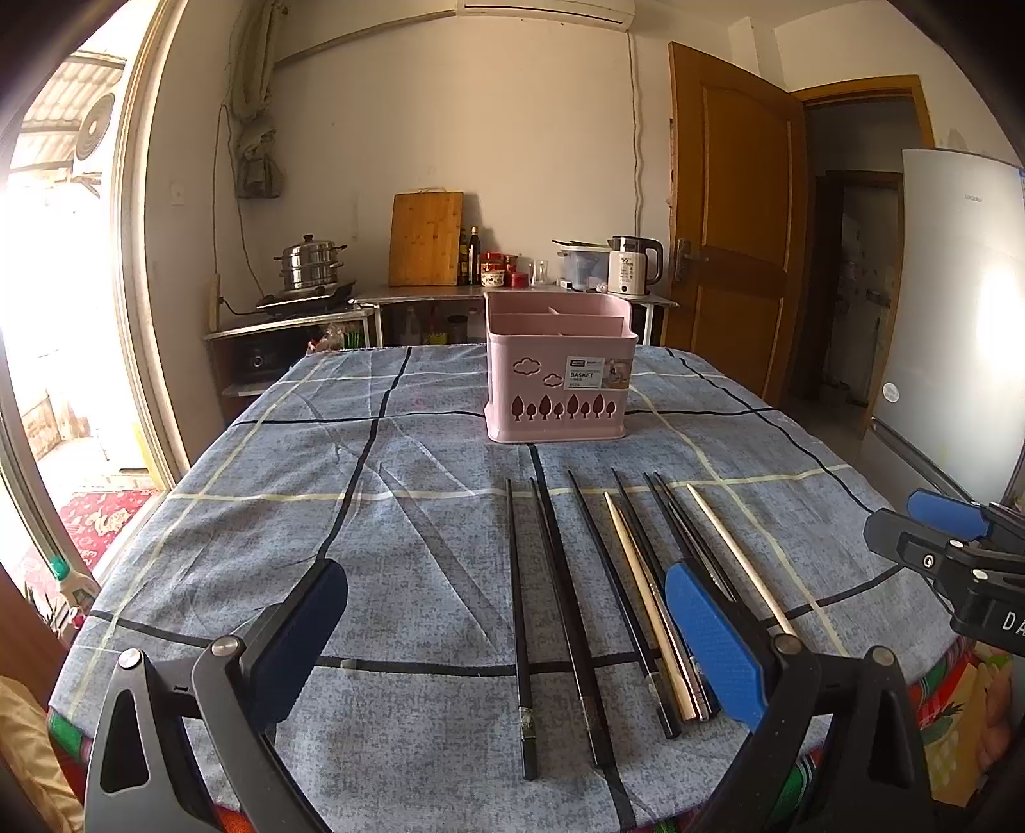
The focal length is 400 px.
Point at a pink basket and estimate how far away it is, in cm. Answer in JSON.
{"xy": [560, 351], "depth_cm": 36.3}
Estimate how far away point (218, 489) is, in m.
0.305
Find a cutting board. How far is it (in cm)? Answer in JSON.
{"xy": [425, 221], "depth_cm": 149.6}
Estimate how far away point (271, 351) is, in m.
1.380
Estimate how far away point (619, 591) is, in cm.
22.9
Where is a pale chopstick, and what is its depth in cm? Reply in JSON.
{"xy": [724, 533], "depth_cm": 26.8}
